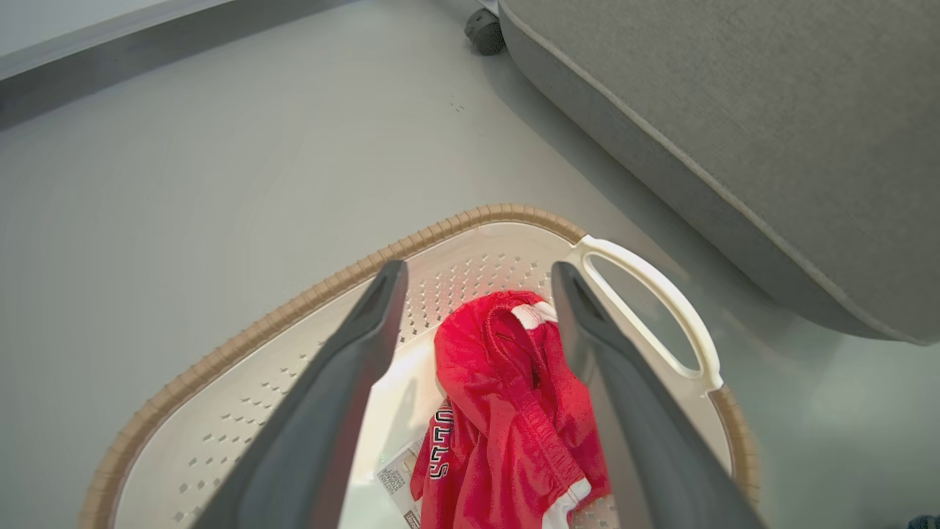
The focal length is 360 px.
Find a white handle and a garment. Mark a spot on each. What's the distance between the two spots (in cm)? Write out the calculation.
White handle: at (592, 247), depth ≈ 22.1 cm
Garment: at (510, 467), depth ≈ 22.2 cm
Offset in the image plane ≈ 14.7 cm
Depth offset = 22.2 - 22.1 = 0.1 cm
Distance = sqrt(offset in the image plane^2 + depth offset^2) = sqrt(14.7^2 + 0.1^2) = 14.7 cm
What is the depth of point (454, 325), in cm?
31.1
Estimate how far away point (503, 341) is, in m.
0.293
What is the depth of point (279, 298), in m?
0.330
